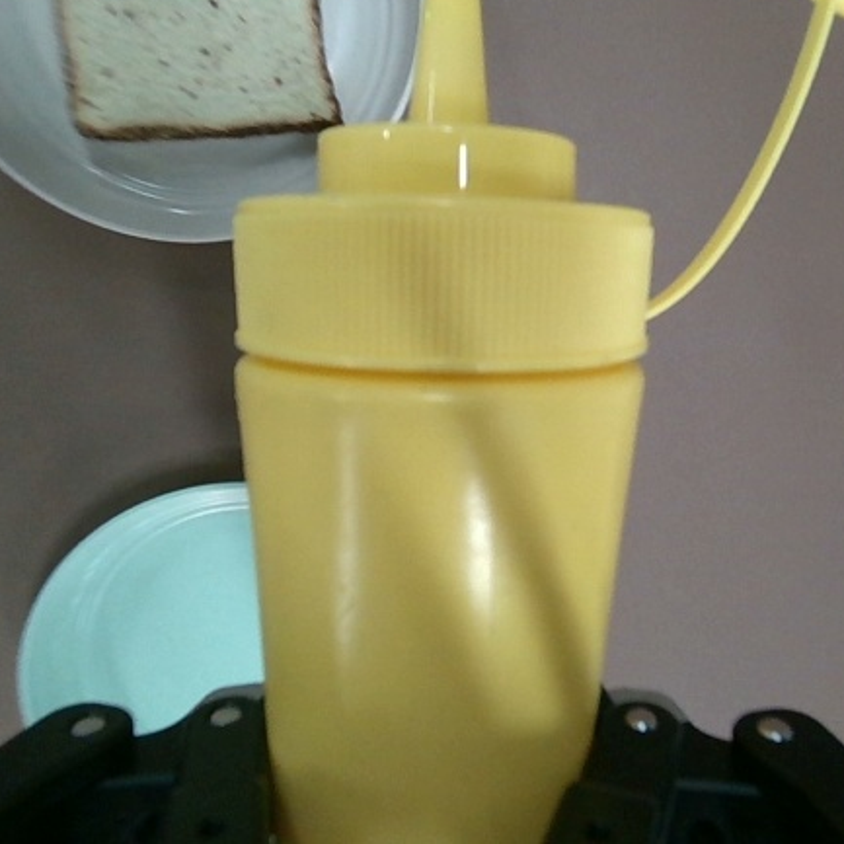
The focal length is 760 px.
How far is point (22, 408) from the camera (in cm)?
34.0
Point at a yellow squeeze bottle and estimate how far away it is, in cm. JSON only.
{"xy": [445, 312], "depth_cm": 7.5}
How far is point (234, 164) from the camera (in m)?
0.33
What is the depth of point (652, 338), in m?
0.39
